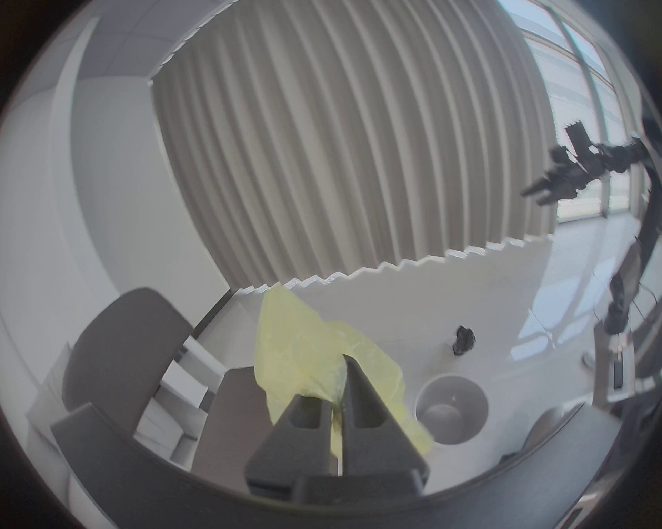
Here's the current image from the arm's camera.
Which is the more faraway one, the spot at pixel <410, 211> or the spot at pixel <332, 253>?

the spot at pixel <332, 253>

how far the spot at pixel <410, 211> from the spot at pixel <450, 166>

approximately 1.4ft

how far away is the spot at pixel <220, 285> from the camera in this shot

approximately 6.1ft

